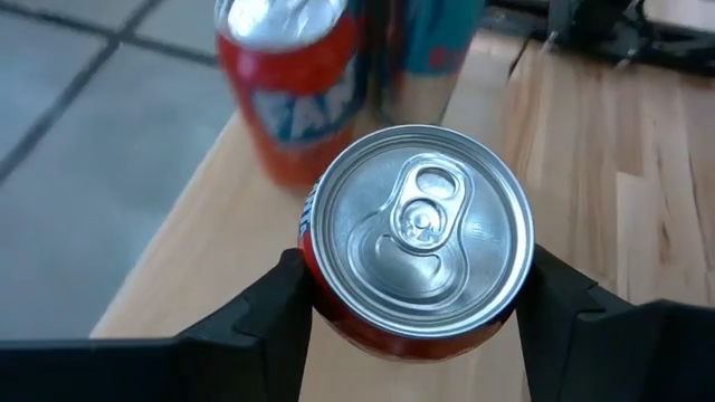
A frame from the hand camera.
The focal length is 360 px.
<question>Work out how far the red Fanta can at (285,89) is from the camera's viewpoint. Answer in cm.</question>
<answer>I'd estimate 15.6 centimeters.</answer>
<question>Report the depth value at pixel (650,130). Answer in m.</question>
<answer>Close to 0.466 meters.</answer>
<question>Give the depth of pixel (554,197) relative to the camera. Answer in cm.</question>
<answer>Maybe 42.1 centimeters.</answer>
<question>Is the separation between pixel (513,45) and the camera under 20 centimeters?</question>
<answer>No.</answer>
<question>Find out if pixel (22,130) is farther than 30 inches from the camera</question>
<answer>Yes.</answer>
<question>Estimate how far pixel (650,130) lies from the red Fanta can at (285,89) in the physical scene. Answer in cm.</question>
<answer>My estimate is 51.7 centimeters.</answer>
